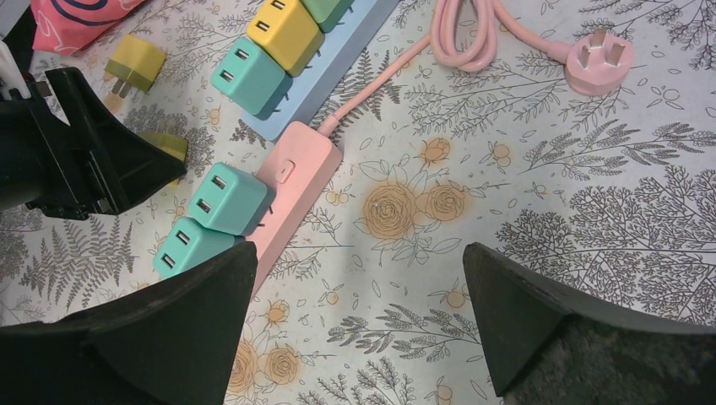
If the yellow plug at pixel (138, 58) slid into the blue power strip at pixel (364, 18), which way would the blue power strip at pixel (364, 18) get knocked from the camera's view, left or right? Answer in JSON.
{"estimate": "right"}

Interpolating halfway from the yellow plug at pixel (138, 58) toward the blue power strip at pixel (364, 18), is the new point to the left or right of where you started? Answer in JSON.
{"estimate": "right"}

